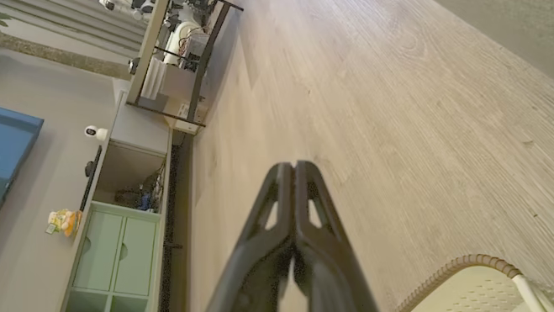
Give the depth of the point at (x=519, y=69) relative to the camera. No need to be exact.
around 2 feet
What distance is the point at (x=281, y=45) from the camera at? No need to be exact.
around 5 feet
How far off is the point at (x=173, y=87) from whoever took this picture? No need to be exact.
around 8 feet
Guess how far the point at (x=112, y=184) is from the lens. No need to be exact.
around 8 feet
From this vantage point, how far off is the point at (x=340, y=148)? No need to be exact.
around 3 feet
